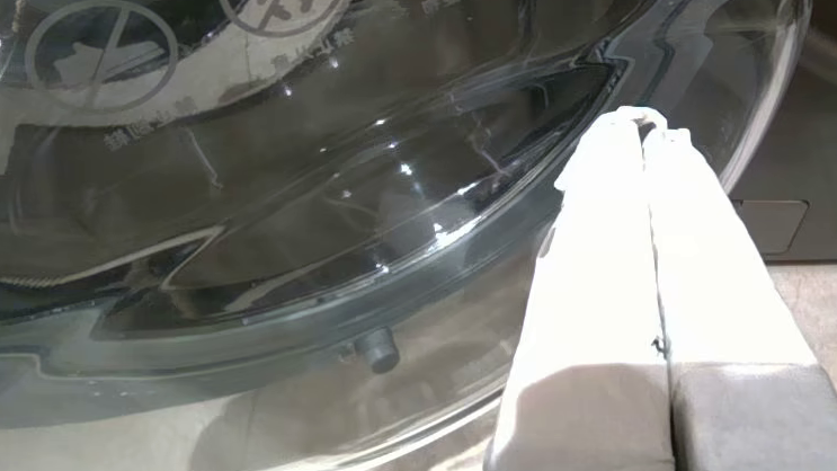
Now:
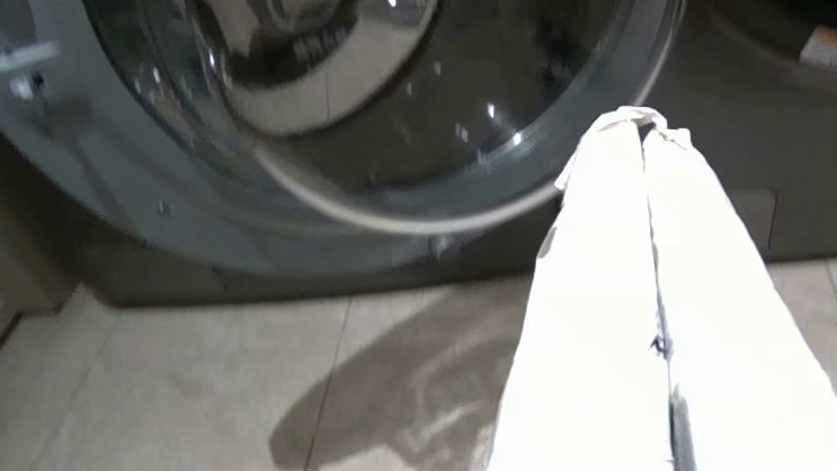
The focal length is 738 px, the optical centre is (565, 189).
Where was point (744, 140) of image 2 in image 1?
[780, 146]
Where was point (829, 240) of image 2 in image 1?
out of view
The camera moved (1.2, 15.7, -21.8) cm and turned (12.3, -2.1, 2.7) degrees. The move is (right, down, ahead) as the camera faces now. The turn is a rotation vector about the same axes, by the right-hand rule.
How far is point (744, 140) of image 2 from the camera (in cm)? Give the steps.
Same point in image 1: (780, 146)
Lens distortion: small
Without the rotation = (780, 146) rotated by (-12.3, 2.1, -2.7) degrees = (813, 295)
Shift in y = 295 - 140 = 155 px
Pixels from centre = 295 - 189 = 106 px
Depth = (focal length · move down - pixels from centre · move ahead) / shift = (738 · 15.7 - 106 · (-21.8)) / 155 = (11586.6 - (-2310.8)) / 155 = 13897.4 / 155 = 89.7 cm
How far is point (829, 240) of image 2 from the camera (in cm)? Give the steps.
Same point in image 1: out of view, so can't triangulate
Estimated depth ≈ 102.6 cm
